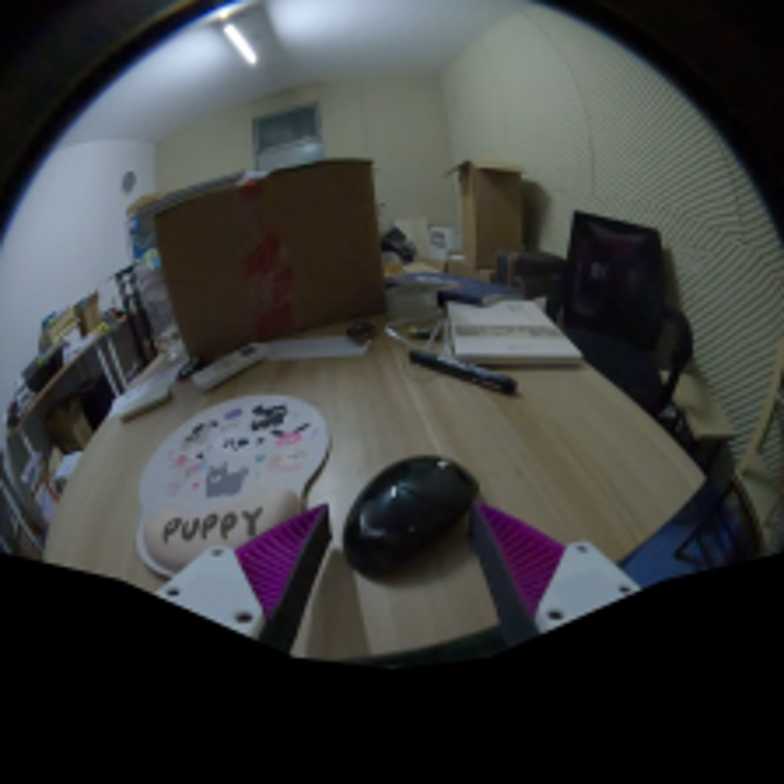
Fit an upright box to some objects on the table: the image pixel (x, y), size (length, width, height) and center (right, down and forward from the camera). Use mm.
- black computer mouse: [414, 502], [94, 54, 34], [10, 81, 189] mm

